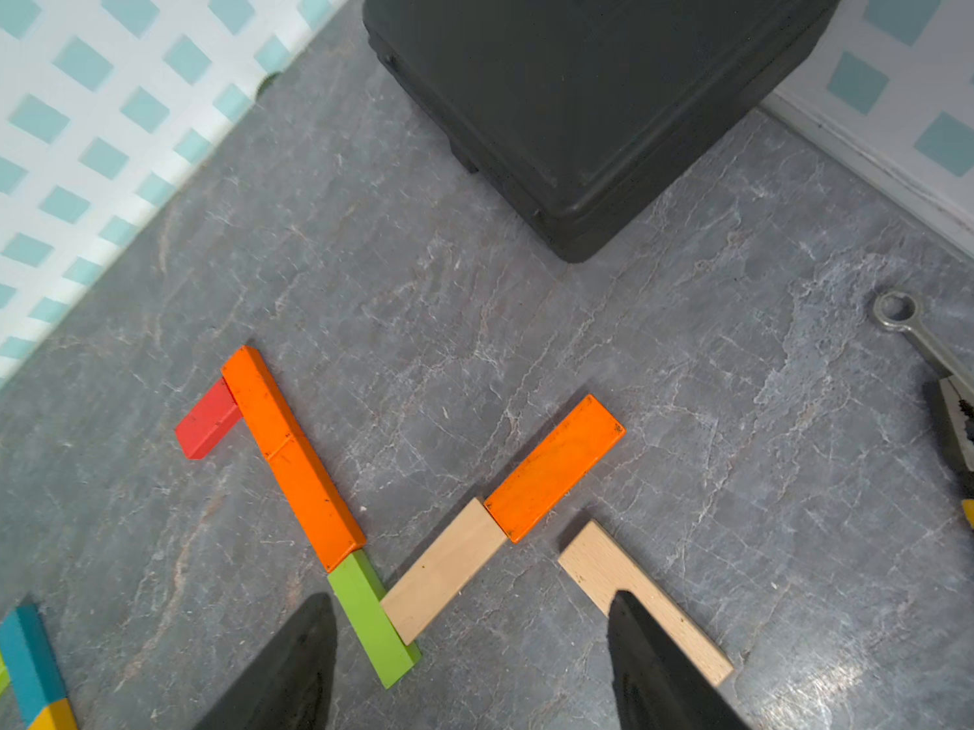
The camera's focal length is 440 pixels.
In camera coordinates, the tan block at [444, 571] has a depth of 10.5in.
From the fingertips, the distance to the green block at [372, 615] comes to 8.5in.
Comparing distances from the fingertips to the red block at [206, 419] and to the long orange bar, the shorter one belongs to the long orange bar.
Depth-wise, along the approach, the black case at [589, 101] lies in front of the fingers by 8.3in.
From the fingertips, the distance to the orange block at [556, 466] comes to 6.6in.
In the wrist view, the vertical jog that puts the tool tip in line with the black case is 4.2in up.
